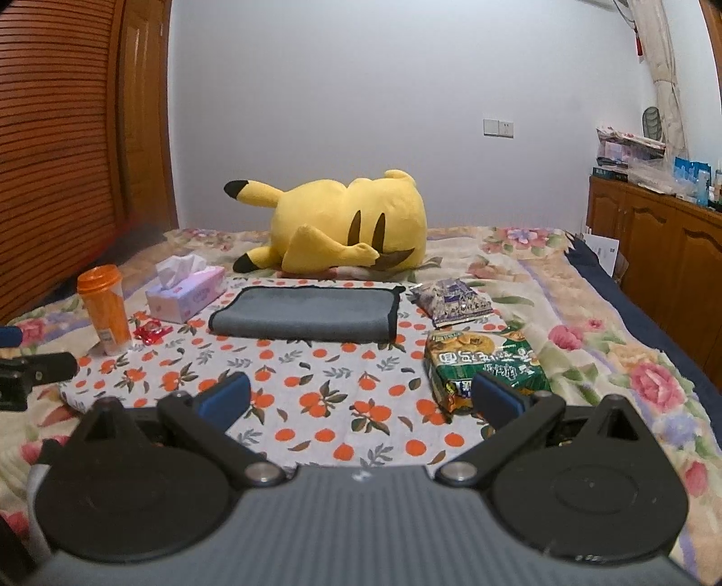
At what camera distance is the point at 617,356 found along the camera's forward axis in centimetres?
45.0

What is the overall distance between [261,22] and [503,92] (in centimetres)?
147.2

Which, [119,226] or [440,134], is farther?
[440,134]

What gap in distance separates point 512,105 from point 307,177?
124.9 centimetres

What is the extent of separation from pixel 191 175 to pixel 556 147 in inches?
88.59

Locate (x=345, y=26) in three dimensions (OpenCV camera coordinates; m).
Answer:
(-0.096, -1.510, 1.411)

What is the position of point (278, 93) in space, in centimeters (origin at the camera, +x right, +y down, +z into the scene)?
(-48.7, -116.8, 162.0)

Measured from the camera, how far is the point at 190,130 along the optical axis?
1.753 m

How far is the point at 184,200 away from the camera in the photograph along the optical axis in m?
1.962

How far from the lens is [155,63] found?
4.640 feet

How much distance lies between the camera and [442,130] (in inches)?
63.57

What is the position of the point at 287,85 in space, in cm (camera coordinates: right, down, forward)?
(-43.0, -120.5, 159.6)

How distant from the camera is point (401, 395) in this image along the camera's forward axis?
0.386 meters

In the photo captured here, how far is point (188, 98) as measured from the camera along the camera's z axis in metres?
1.657

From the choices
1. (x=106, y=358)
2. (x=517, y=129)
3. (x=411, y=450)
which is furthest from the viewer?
(x=517, y=129)

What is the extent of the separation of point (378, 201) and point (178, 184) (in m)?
1.804

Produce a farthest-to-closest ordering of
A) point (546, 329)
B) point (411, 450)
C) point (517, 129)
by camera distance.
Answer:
point (517, 129) → point (546, 329) → point (411, 450)

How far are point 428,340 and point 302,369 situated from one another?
17.2 cm

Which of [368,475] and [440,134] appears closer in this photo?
[368,475]

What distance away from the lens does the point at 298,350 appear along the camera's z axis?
48.0 centimetres

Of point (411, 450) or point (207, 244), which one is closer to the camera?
point (411, 450)

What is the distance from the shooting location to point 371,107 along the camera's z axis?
161.1 cm

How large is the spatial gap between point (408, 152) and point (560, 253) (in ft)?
3.565
